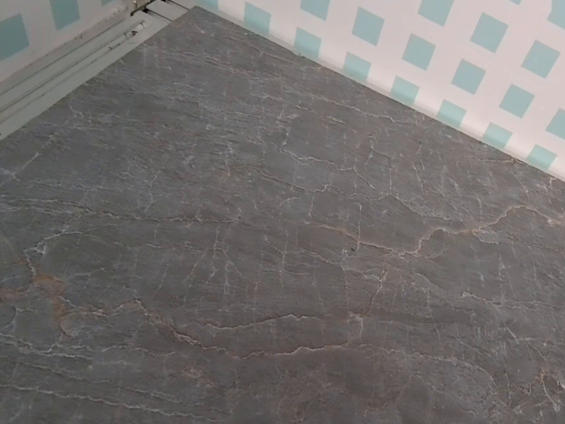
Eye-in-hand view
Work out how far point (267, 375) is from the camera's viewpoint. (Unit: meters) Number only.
0.277
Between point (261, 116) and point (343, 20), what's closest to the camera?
point (261, 116)
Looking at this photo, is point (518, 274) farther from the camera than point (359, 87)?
no
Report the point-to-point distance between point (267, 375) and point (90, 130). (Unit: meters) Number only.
0.219
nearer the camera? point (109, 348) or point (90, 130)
point (109, 348)
